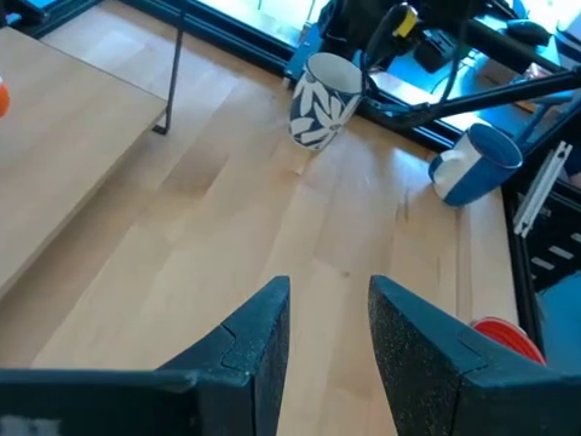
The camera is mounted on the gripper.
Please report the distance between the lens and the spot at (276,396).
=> 8.2cm
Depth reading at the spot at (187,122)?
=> 50.6cm
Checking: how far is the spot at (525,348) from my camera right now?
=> 34.0cm
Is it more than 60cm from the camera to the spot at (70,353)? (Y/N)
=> N
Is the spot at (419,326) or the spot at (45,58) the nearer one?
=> The spot at (419,326)
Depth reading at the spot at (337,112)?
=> 49.5cm
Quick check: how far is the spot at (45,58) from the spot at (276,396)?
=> 48.1cm
